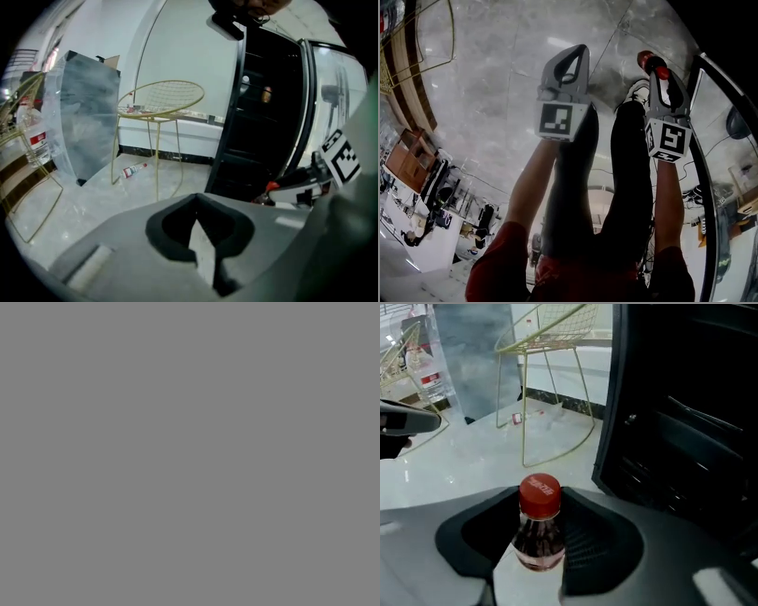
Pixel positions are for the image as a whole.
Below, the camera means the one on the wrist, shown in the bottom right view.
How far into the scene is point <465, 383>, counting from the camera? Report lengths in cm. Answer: About 60.7 cm.
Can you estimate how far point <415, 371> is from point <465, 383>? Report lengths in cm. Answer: About 62.0 cm.
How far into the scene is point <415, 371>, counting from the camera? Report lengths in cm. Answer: About 57.3 cm.
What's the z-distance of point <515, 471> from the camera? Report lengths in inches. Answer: About 21.2 in.
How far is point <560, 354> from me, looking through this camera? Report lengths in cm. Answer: About 63.5 cm.
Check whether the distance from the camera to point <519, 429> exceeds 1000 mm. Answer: No.
